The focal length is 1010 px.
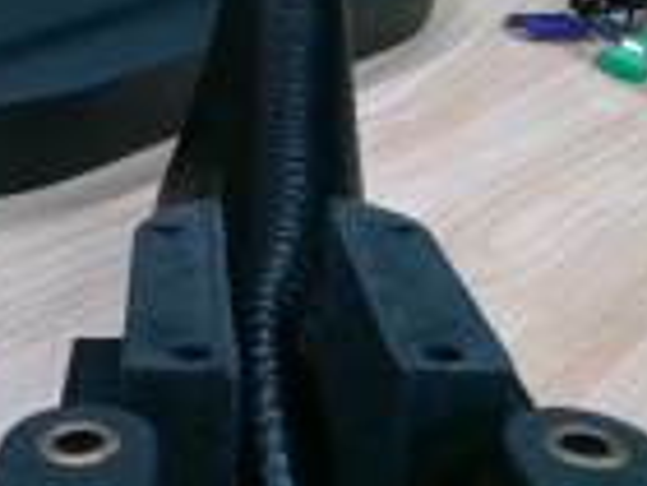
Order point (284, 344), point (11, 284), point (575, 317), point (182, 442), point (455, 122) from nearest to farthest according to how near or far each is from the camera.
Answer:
point (182, 442) < point (284, 344) < point (11, 284) < point (575, 317) < point (455, 122)

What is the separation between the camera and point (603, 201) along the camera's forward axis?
0.323 m

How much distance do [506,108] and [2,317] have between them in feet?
0.651

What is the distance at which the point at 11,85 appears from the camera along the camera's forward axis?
1.036 ft

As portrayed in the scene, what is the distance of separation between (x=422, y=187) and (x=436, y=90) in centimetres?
6.3

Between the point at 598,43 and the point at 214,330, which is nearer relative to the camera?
the point at 214,330

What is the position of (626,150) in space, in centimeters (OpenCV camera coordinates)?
(9.9, -3.1, 35.1)

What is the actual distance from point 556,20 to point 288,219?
0.297m

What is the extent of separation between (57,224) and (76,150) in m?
0.024

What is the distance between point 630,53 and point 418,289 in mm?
334

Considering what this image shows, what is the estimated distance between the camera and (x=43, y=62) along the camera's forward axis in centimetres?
33.1

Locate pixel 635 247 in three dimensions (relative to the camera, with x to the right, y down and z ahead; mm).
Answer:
(89, 1, 307)

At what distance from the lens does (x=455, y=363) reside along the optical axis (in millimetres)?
79

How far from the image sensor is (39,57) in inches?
13.08

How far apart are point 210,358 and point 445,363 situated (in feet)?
0.060

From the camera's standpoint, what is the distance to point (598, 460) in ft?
0.241

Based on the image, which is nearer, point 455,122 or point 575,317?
point 575,317

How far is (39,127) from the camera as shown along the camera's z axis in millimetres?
263

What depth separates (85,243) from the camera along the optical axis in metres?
0.263

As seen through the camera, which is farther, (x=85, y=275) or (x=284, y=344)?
(x=85, y=275)

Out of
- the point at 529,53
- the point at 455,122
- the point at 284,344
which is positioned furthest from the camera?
the point at 529,53

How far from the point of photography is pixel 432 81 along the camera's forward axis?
1.207ft

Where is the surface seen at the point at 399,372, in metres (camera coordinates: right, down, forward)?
(0.005, 0.010, 0.078)
